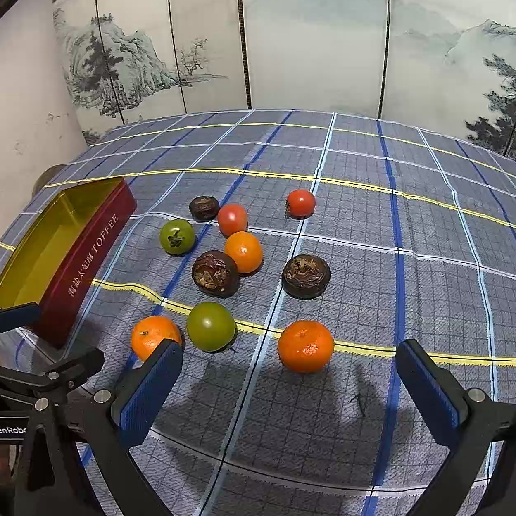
the tangerine breadth: 1.4 inches
estimated depth of the tangerine: 6.2 inches
